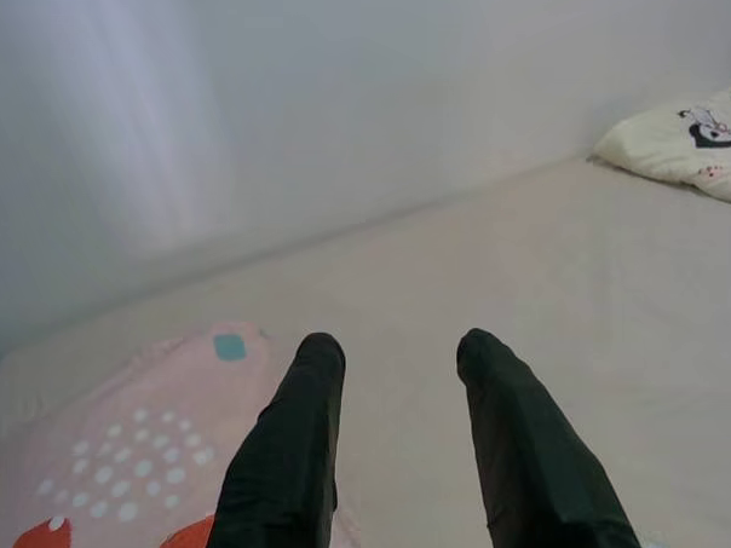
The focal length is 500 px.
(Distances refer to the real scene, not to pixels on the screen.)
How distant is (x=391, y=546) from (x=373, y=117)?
65.0 centimetres

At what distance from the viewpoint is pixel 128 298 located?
2.686ft

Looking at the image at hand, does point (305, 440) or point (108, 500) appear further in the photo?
point (108, 500)

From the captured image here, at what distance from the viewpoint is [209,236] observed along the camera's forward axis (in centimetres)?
82.4

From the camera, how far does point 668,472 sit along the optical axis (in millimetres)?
478

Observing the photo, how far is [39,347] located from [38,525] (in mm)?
496

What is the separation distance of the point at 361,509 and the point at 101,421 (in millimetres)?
256

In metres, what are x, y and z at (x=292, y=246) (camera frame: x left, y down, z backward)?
(0.132, -0.050, -0.891)

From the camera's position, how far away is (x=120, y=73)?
2.183 ft

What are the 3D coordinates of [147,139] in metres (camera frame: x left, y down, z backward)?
(0.318, -0.195, -0.717)

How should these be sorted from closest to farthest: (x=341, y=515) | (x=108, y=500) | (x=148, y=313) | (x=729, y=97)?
(x=108, y=500), (x=341, y=515), (x=148, y=313), (x=729, y=97)

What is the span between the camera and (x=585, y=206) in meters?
0.93

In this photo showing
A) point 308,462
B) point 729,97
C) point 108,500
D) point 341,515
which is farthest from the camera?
point 729,97

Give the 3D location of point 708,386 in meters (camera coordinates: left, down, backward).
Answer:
(-0.393, 0.129, -0.562)

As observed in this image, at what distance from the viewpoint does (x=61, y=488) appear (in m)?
0.38

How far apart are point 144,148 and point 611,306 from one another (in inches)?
27.84

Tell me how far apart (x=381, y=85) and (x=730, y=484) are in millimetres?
706

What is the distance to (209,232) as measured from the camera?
821 millimetres

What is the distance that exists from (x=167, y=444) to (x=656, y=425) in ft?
1.61

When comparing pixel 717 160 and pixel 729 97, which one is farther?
pixel 729 97

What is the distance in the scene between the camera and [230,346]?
0.54 m

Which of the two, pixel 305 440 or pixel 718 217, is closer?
pixel 305 440

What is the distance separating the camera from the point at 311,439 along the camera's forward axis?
0.07 meters
